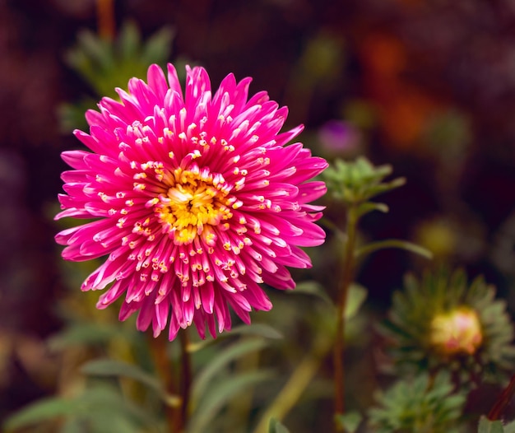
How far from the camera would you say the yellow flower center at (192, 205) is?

25.3 centimetres

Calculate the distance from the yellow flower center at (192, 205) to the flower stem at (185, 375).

6.0 centimetres

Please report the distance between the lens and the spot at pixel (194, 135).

23.9 centimetres

